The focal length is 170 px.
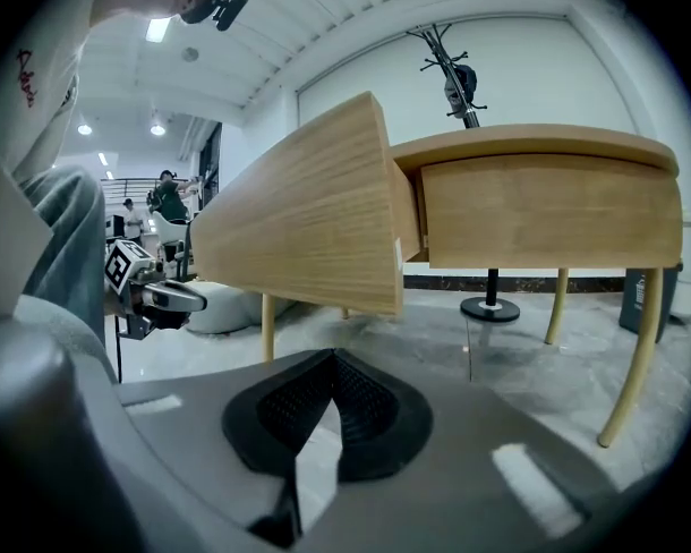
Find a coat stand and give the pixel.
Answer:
(462, 84)

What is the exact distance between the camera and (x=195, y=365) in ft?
1.392

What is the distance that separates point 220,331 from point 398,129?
6.212 ft

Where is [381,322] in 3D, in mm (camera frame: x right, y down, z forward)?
(154, 198, 724)

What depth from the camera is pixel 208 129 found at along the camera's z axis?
3.521 metres

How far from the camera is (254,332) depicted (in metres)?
0.674

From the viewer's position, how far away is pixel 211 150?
389.8cm

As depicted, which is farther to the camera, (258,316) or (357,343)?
(258,316)

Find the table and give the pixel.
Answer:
(542,196)

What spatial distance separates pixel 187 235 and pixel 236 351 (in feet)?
3.462

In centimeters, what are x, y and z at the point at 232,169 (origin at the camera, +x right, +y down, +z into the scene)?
(-205.6, -195.0, 240.9)

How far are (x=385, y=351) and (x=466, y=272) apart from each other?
32.88 inches

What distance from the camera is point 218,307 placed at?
0.586 metres

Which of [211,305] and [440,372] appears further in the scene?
[211,305]

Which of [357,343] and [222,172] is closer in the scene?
[357,343]

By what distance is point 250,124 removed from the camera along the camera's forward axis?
1938 mm

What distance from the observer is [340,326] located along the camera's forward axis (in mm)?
719

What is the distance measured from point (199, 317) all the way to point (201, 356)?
0.181m

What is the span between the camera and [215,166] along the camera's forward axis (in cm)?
349.5
